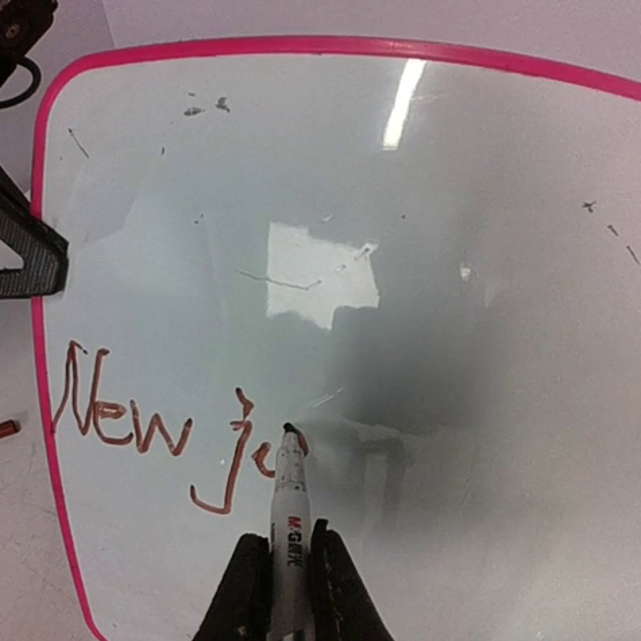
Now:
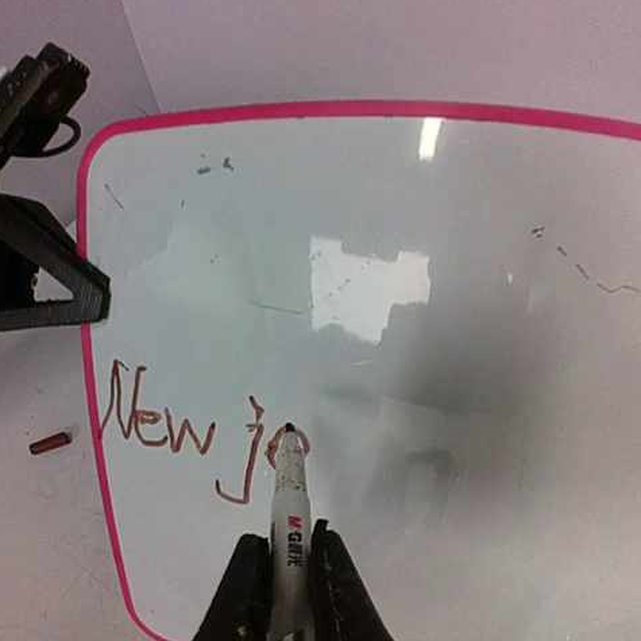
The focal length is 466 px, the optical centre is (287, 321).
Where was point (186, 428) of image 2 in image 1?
[156, 424]
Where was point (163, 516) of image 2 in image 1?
[127, 524]
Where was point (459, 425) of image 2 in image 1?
[486, 425]
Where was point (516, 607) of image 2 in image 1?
[527, 621]
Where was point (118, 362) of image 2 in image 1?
[74, 343]
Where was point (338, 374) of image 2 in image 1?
[347, 363]
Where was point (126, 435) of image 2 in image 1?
[83, 430]
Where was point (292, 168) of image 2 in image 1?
[303, 112]
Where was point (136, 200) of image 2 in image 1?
[105, 147]
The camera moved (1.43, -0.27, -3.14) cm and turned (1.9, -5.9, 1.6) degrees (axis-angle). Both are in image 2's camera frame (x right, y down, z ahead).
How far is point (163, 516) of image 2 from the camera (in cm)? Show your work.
Same point in image 1: (127, 524)
Lens distortion: too large to triangulate
Depth ≈ 21.2 cm
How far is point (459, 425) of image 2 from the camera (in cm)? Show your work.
Same point in image 1: (486, 425)
Lens distortion: too large to triangulate
Depth ≈ 15.5 cm
